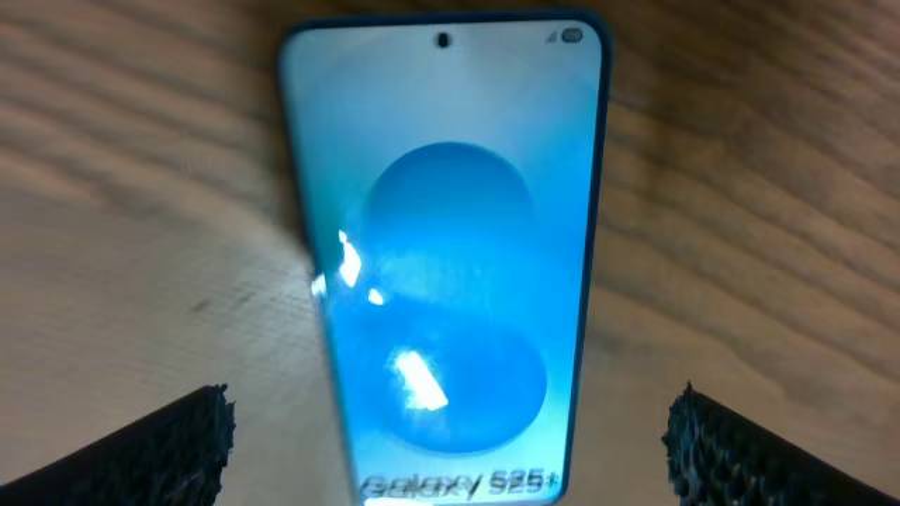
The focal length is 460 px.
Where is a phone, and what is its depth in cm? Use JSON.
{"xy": [445, 106], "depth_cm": 10.7}
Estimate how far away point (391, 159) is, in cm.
11.2
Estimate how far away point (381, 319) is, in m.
0.129
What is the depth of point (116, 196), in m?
0.121
